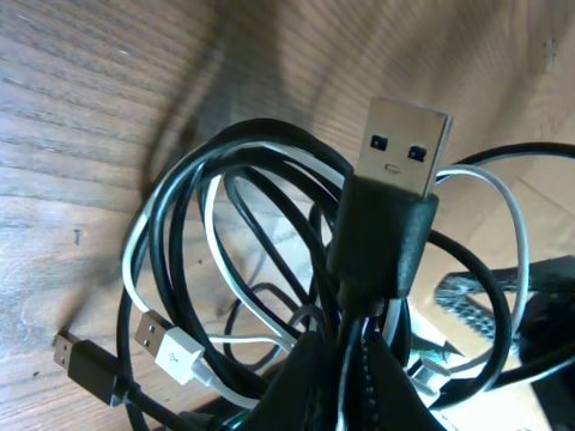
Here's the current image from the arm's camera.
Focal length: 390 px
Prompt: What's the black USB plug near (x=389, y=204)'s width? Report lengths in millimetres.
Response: 23 millimetres

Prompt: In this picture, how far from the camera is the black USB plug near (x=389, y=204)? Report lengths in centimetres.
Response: 9.2 centimetres

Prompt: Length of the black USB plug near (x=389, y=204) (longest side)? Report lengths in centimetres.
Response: 5.0 centimetres

